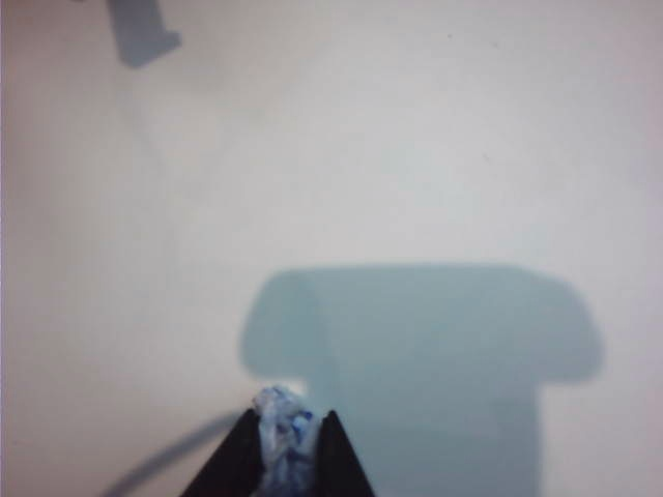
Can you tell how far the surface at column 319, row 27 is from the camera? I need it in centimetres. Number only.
13.7
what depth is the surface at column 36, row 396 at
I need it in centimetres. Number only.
12.1
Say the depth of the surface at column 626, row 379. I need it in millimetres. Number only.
103
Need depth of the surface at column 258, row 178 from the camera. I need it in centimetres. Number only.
12.8
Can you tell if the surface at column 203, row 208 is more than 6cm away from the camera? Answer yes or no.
Yes.
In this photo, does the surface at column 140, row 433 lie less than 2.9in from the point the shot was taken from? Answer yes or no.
No.
